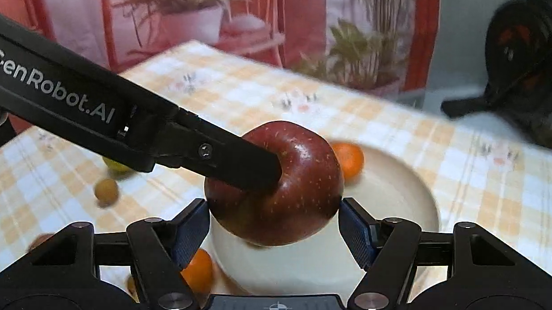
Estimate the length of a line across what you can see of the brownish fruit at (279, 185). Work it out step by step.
Actual span ≈ 5.5 cm
Opposite edges: (235, 235), (322, 137)
Apparent span = √((322 − 235)² + (235 − 137)²) = 131 px
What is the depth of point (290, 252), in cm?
26.5
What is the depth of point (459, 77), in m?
1.382
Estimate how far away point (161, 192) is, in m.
0.335
